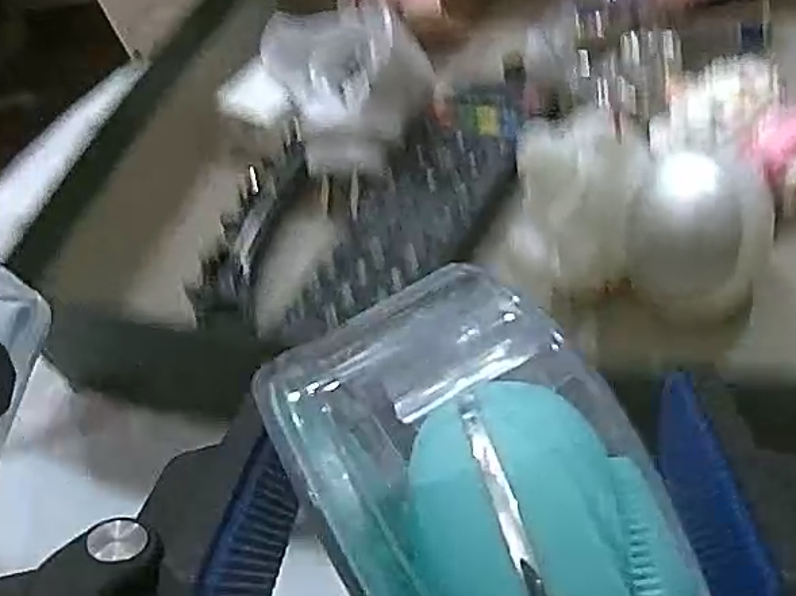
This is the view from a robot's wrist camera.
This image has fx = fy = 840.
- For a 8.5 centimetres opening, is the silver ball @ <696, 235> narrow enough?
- yes
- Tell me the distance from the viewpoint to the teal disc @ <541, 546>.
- 7.7 centimetres
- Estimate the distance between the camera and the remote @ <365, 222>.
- 27.1 centimetres
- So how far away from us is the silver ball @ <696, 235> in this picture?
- 21.0 centimetres
